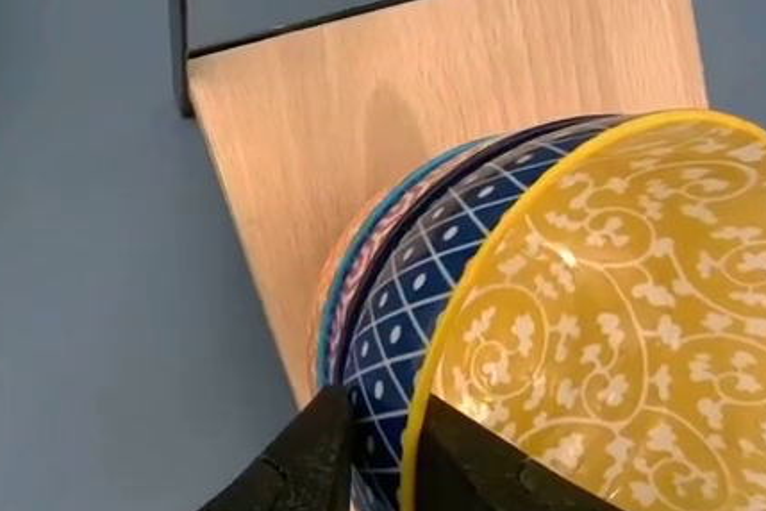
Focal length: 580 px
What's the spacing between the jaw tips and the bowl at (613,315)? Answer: about 3.2 inches
